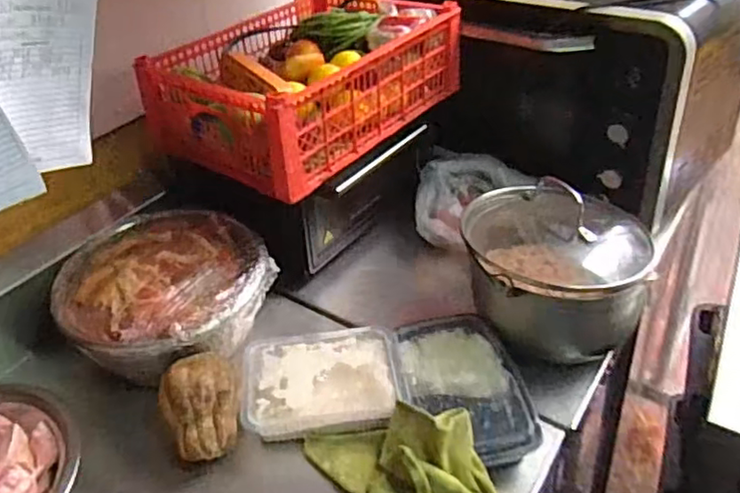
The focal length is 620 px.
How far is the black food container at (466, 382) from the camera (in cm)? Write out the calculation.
Edge pixels: (419, 322), (512, 465)
Real span ≈ 20.7 cm
Span in the image = √((512 − 419)² + (465 − 322)²) = 171 px
Distance from the camera = focal length × real span / span in the image = 620 × 20.7 / 171 = 75.1 cm
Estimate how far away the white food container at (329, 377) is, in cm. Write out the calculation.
Edge pixels: (241, 395), (396, 374)
Real span ≈ 19.8 cm
Span in the image = √((396 − 241)² + (395 − 374)²) = 156 px
Distance from the camera = focal length × real span / span in the image = 620 × 19.8 / 156 = 78.7 cm
